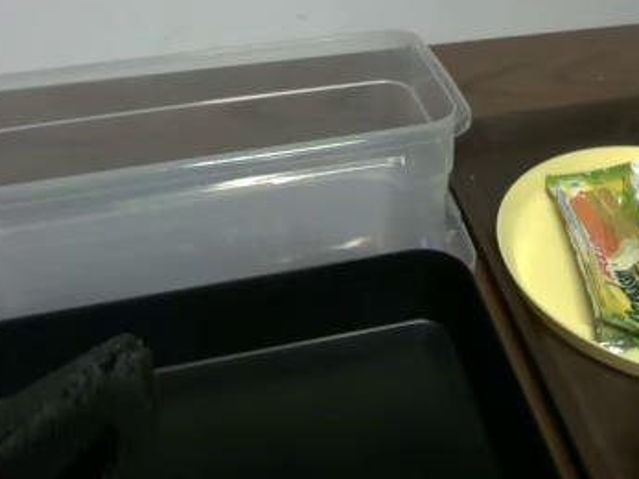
[request] How far is it, along the gripper's heading, from the fingertips to the snack wrapper @ <614, 233>? Round it.
[reply] 9 inches.
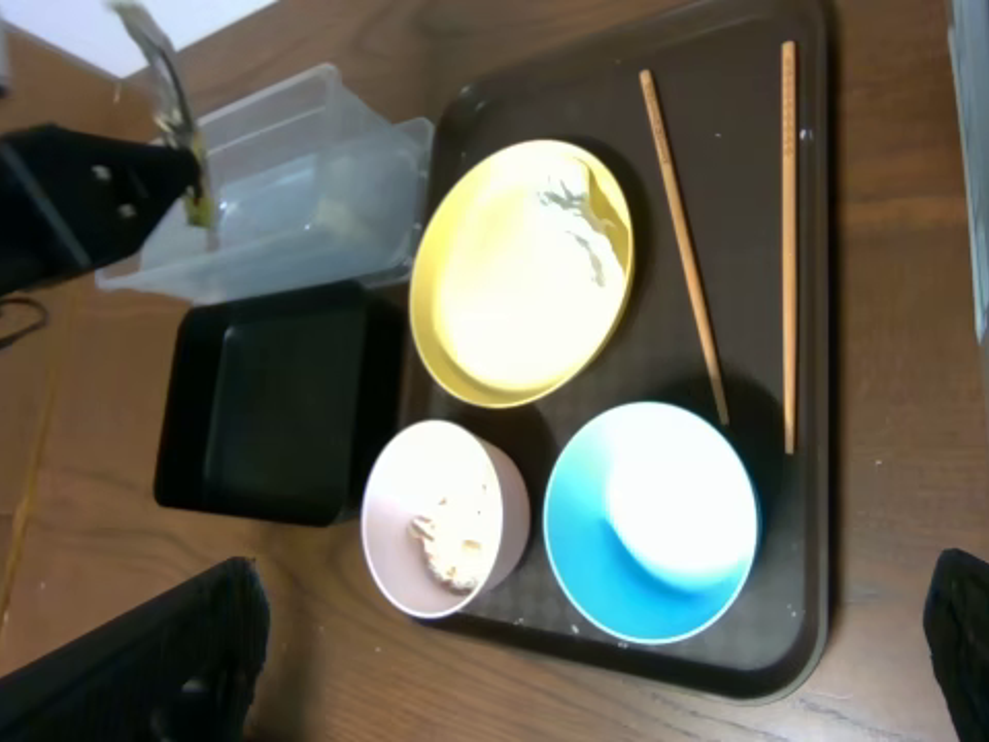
[request] How far is it, along the gripper's heading, from the fingertips to the dark brown serving tray @ <569, 99>? Round it.
[reply] 17 inches.
